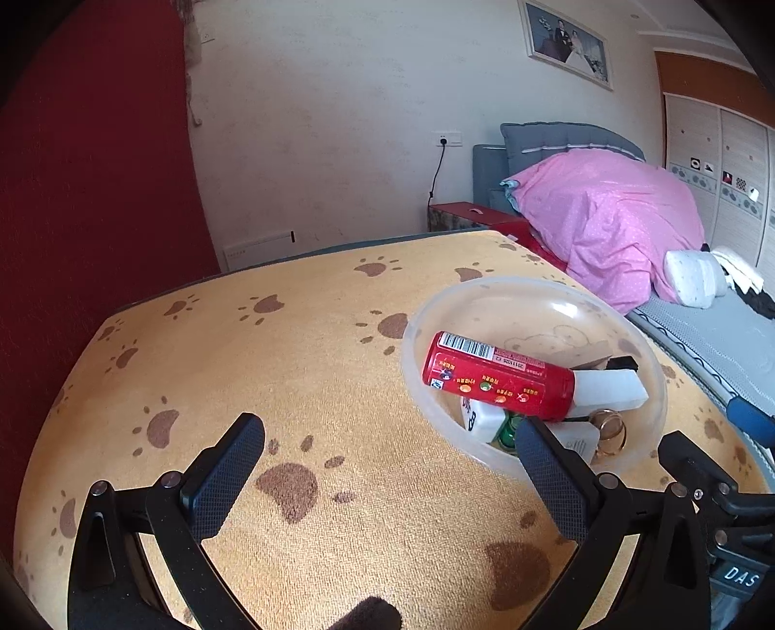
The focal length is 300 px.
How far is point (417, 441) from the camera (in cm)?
18.8
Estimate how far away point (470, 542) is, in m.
0.129
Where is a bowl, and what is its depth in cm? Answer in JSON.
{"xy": [534, 318], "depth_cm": 28.6}
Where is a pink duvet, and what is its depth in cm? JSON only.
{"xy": [609, 213], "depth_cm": 84.6}
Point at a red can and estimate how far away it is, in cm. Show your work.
Position in the image: (461, 366)
Edges: (492, 404), (508, 350)
Size in pixels = √((508 - 492)² + (404 - 350)²) = 56 px
True size ≈ 3.2 cm
Distance = focal length · true size / size in pixels = 300 · 3.2 / 56 = 17.1 cm
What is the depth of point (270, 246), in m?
1.500
